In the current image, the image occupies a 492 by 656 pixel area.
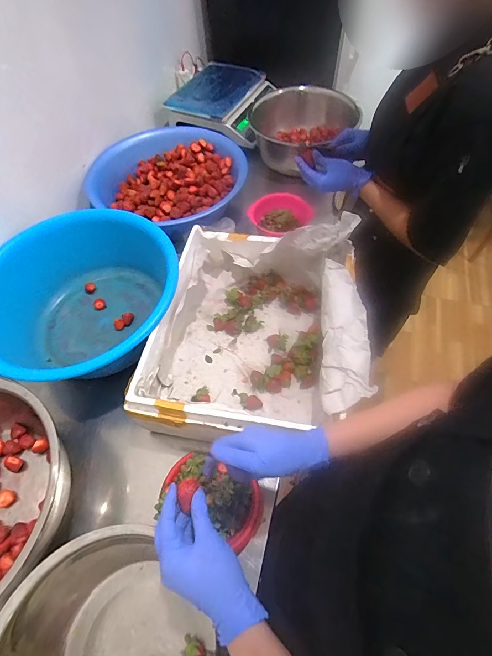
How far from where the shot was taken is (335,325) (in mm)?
592

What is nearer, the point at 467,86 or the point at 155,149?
the point at 467,86

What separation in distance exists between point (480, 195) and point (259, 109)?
0.759m

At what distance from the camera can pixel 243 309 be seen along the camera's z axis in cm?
75.1

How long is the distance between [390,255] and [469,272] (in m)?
1.099

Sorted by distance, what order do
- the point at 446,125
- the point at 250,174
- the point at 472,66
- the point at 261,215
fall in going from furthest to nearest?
the point at 250,174 > the point at 261,215 > the point at 446,125 > the point at 472,66

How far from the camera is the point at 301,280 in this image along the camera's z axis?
77.8 centimetres

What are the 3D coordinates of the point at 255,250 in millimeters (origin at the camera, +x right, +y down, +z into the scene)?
(22, -173, 759)

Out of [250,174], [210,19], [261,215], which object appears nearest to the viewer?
[261,215]

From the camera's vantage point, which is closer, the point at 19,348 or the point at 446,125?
the point at 446,125

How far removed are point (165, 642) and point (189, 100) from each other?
50.92 inches

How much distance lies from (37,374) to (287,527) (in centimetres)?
47.0

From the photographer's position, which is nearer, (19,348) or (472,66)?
(472,66)

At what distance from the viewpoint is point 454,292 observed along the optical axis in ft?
5.235

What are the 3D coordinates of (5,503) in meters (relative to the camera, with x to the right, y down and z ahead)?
(-0.406, 0.297, 0.570)

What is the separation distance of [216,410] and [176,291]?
256 mm

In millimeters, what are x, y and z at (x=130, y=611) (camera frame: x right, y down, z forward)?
(-173, 424, 496)

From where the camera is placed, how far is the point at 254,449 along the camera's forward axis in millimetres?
402

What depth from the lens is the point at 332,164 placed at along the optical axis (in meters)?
0.681

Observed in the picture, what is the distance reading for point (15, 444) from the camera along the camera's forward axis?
0.621 meters

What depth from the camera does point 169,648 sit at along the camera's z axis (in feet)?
1.544

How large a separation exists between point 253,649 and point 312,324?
1.747 ft

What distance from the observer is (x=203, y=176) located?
88.8 cm
